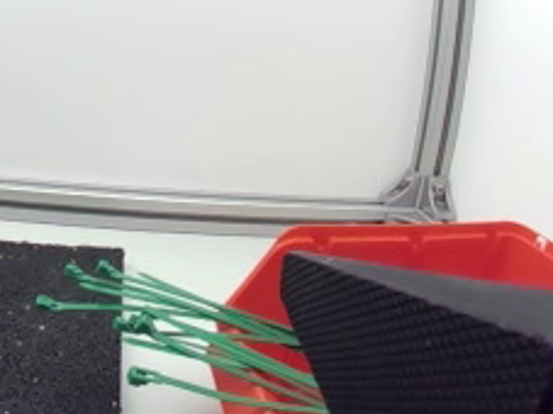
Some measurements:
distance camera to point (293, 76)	25 inches.
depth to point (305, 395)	11 inches.
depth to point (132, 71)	23 inches.
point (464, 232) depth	15 inches.
